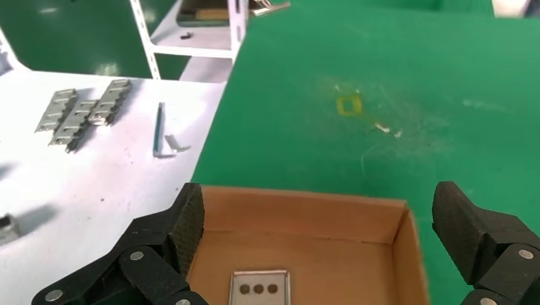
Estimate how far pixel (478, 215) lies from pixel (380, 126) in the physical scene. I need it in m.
I get 0.311 m.

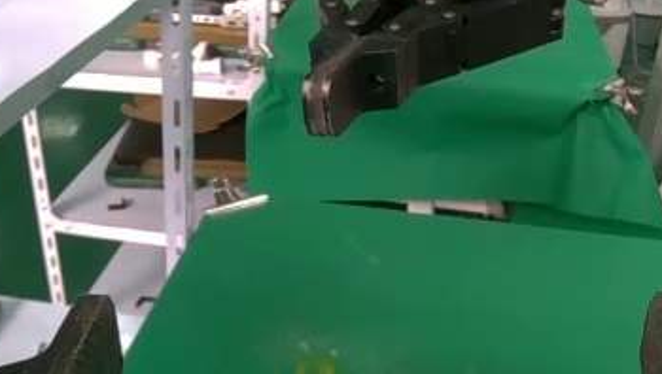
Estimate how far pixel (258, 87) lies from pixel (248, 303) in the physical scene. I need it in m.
I get 0.754 m.

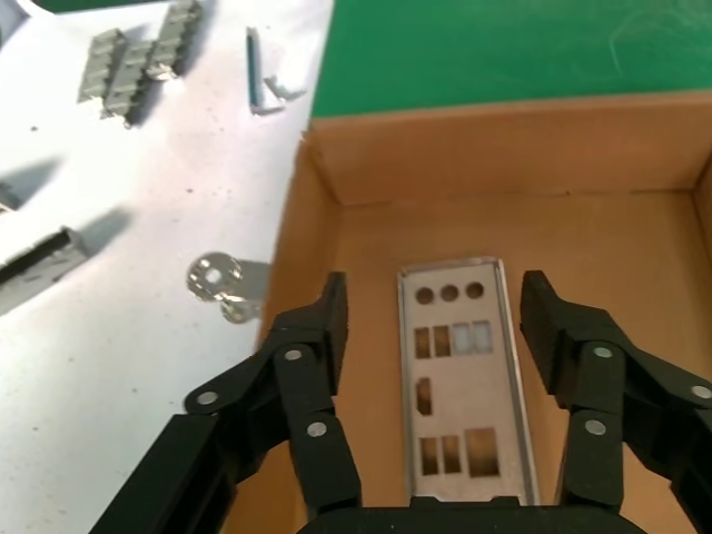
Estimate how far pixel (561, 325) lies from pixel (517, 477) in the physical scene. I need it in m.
I get 0.077 m.

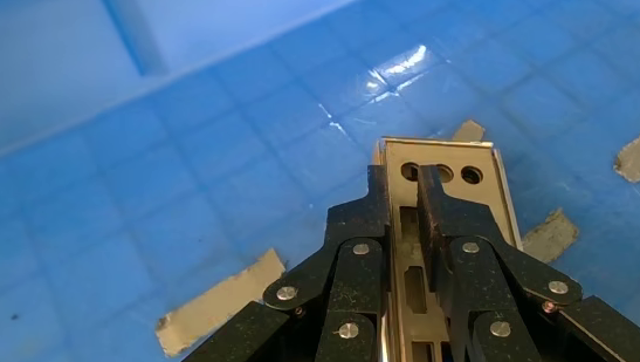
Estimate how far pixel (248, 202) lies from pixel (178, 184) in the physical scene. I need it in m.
I get 0.029 m.

